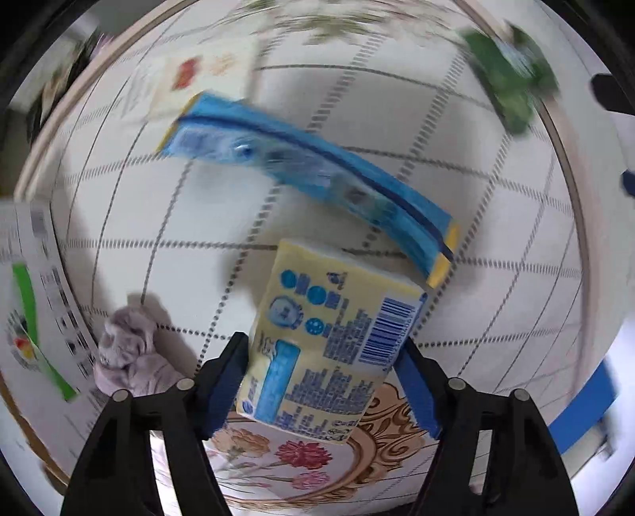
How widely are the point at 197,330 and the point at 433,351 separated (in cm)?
15.3

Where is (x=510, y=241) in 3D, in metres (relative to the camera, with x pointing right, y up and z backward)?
(0.130, 0.019, -0.128)

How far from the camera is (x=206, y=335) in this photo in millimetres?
137

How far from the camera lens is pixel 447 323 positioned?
138mm

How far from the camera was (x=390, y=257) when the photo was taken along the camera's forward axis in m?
0.129

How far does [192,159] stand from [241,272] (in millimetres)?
73

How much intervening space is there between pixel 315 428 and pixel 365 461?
123 mm

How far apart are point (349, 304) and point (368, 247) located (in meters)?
0.049

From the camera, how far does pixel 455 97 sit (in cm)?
11.0

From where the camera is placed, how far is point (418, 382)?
77mm

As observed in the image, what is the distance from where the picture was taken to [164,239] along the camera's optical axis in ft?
0.412

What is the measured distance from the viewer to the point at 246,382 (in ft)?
0.317

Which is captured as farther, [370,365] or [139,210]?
[139,210]

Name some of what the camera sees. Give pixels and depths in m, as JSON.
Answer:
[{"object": "long blue packet", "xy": [318, 174], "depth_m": 0.106}, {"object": "crumpled lilac cloth", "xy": [131, 357], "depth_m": 0.123}, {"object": "gridded tablecloth", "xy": [496, 297], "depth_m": 0.135}, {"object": "yellow tissue pack", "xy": [330, 349], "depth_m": 0.090}]

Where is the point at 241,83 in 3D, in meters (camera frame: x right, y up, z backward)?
(-0.047, 0.112, -0.108)

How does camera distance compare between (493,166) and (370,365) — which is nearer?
(370,365)

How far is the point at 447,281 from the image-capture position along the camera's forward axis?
132 mm

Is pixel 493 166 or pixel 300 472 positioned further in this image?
pixel 300 472
